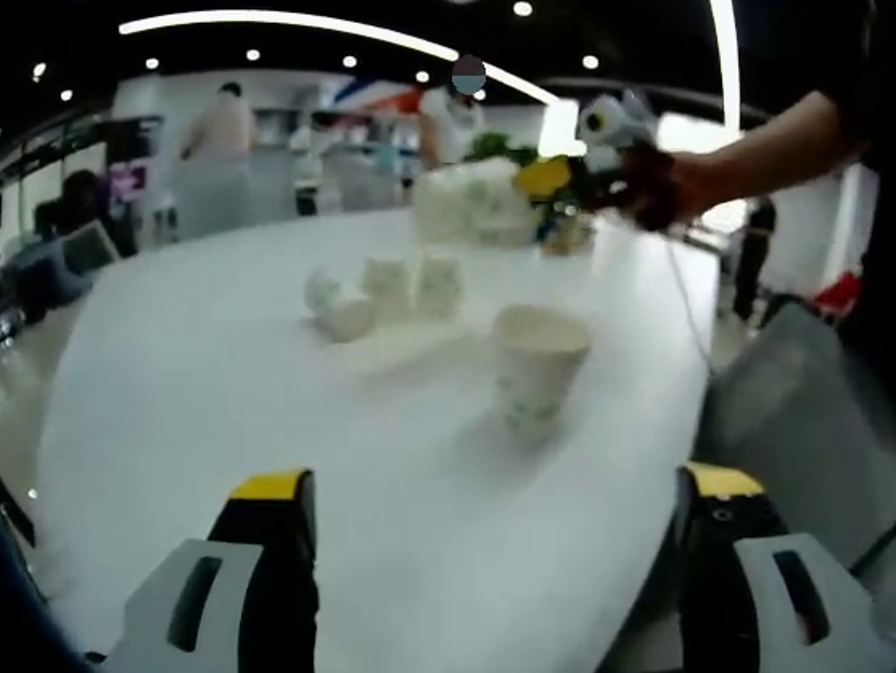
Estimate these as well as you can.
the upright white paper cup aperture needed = 57 millimeters
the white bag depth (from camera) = 265 millimeters
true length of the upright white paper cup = 91 millimeters
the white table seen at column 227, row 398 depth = 248 millimeters
